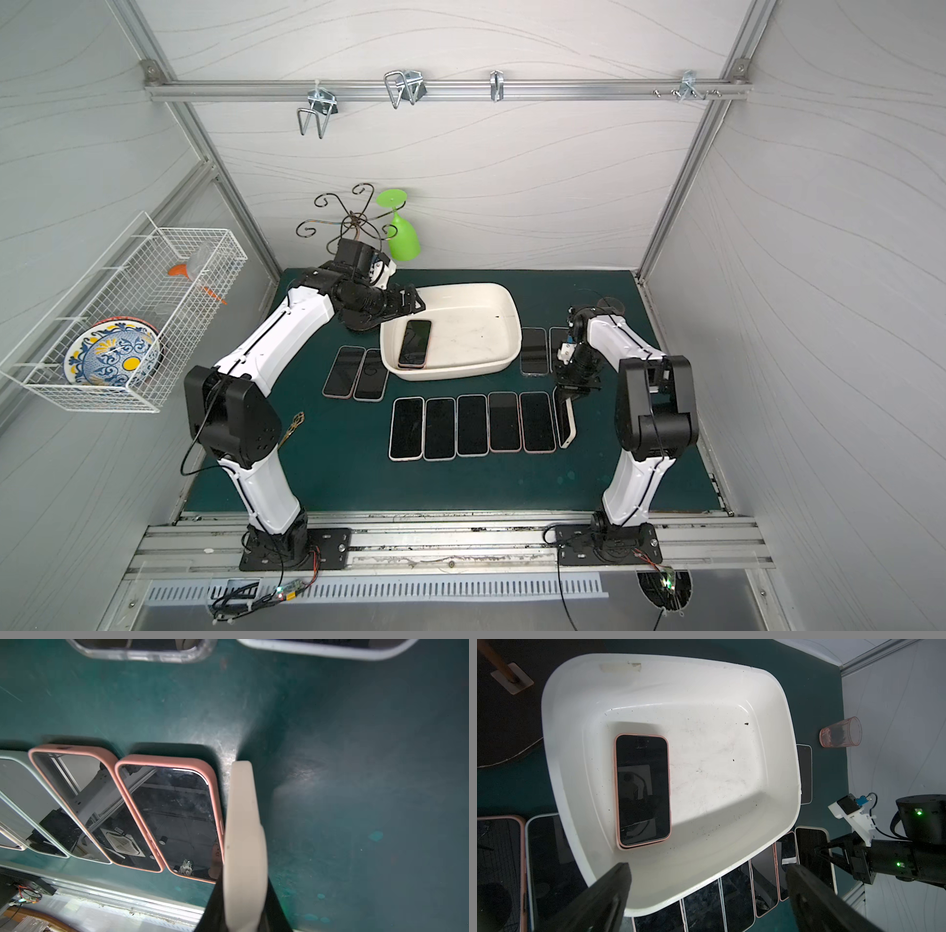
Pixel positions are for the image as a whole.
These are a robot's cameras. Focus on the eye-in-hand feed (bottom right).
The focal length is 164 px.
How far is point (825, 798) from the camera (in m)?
0.502
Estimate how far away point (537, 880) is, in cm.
19.8
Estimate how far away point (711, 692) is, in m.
0.286
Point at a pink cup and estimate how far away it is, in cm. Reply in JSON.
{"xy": [839, 733], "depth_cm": 44.2}
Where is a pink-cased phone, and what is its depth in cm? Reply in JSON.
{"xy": [643, 788], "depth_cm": 23.4}
